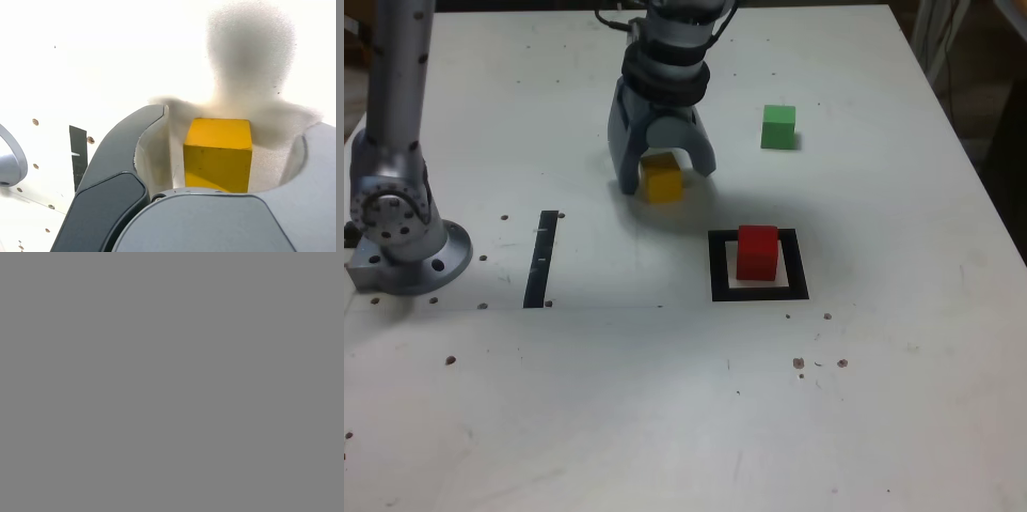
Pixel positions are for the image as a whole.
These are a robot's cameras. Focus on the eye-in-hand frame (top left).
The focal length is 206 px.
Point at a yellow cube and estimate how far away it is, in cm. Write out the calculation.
Position in the image: (218, 152)
Opposite edges: (183, 154), (251, 156)
Span in the image = √((251 - 183)² + (156 - 154)²) = 68 px
True span ≈ 3.9 cm
Depth = focal length × true span / span in the image = 206 × 3.9 / 68 = 11.8 cm
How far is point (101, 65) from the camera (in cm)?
16.1
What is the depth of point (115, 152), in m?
0.084
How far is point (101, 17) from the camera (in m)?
0.144
